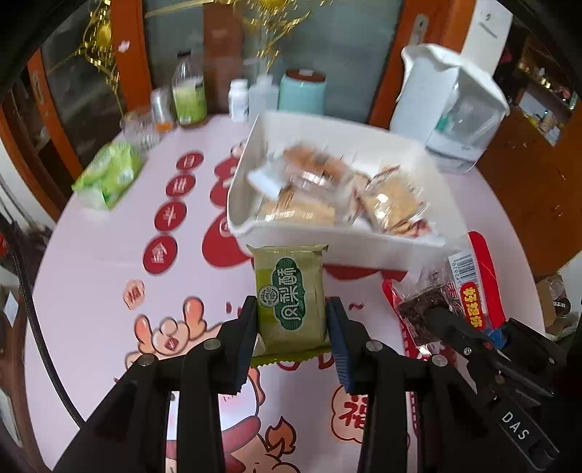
farther from lens, the white bin located at (363, 247) or the green tissue pack located at (109, 175): green tissue pack
deeper of the green pineapple-cake packet located at (289, 297) and the teal jar located at (302, 91): teal jar
pixel (323, 376) observed depth (inches): 9
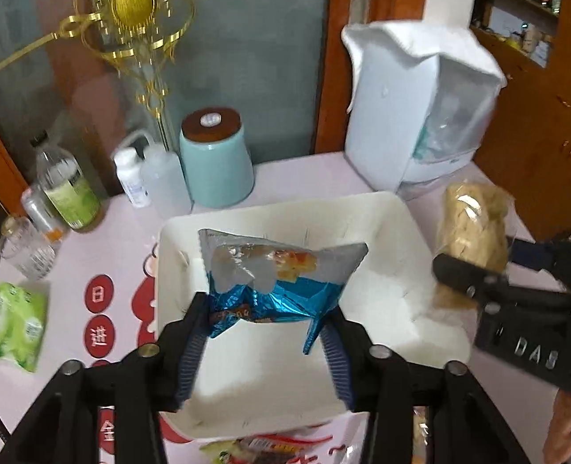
farther from lens, the blue foil snack bag located at (285, 280) or the green-labelled bottle located at (68, 187): green-labelled bottle
the tall white bag located at (416, 107) observed depth (inches): 12
